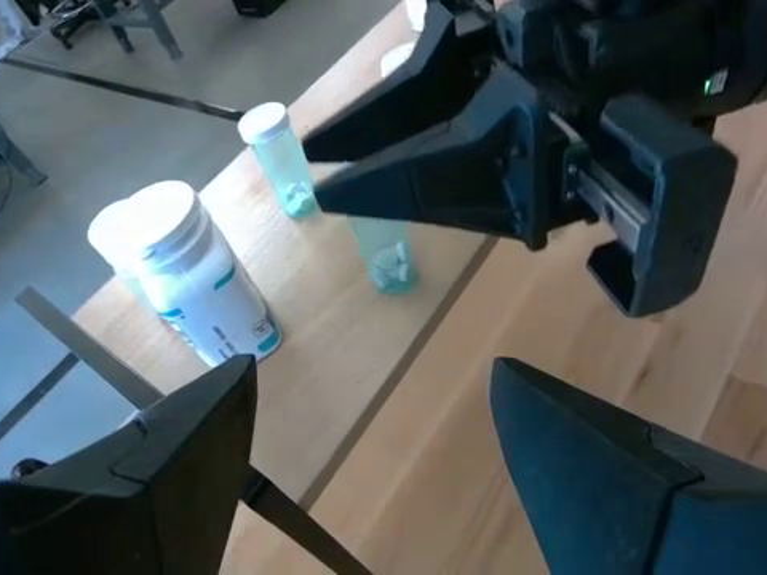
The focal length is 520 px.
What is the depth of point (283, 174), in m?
0.283
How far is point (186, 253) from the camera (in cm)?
19.2
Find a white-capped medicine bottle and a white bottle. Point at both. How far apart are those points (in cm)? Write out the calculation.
White-capped medicine bottle: pixel (264, 125), depth: about 26.2 cm
White bottle: pixel (200, 289), depth: about 19.9 cm
Difference in the image plane: about 8.5 cm
Depth difference = 26.2 - 19.9 = 6.3 cm
Distance = sqrt(difference in the image plane^2 + depth difference^2) = sqrt(8.5^2 + 6.3^2) = 10.6 cm
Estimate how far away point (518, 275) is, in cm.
40.9
